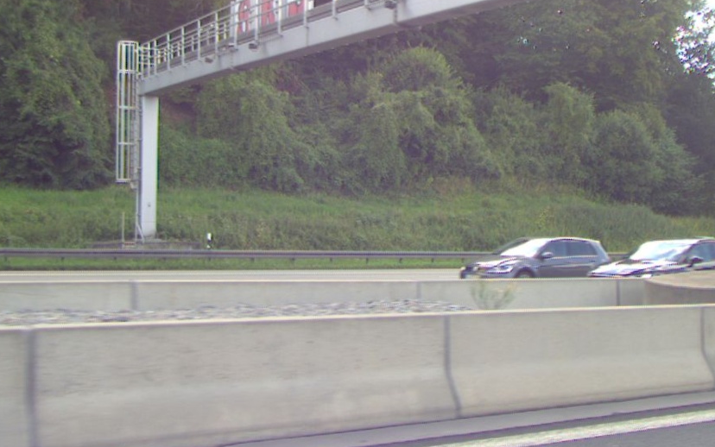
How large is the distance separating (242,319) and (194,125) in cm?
4471

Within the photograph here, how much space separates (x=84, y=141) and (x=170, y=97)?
39.5ft

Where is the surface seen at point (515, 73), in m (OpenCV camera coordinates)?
(13.73, -12.50, 74.70)

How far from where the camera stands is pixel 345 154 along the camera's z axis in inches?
2099

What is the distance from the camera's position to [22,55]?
40716 mm

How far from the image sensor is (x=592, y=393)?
827 cm

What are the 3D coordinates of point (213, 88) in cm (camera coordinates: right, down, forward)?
(-864, -778, 5084)

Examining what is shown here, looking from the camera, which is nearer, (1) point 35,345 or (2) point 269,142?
(1) point 35,345

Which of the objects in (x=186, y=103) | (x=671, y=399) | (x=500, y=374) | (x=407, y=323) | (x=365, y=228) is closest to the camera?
(x=407, y=323)

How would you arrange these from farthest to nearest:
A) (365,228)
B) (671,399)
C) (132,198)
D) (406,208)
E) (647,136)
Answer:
1. (647,136)
2. (406,208)
3. (365,228)
4. (132,198)
5. (671,399)

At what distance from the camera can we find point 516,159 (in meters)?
62.5

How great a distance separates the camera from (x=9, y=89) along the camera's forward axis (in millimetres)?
41306

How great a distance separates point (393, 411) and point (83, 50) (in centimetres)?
4207

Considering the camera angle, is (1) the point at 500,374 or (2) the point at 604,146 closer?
(1) the point at 500,374

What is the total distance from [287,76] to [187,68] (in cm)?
3364

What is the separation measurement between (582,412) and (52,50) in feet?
131

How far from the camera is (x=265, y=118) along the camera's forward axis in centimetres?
4980

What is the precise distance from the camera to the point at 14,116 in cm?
4075

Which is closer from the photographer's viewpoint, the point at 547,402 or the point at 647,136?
the point at 547,402

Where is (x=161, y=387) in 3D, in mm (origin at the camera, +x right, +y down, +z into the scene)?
(-1403, 1122, 6007)

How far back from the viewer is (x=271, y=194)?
45040mm

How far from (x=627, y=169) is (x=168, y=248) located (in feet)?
145

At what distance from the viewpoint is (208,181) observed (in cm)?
4742
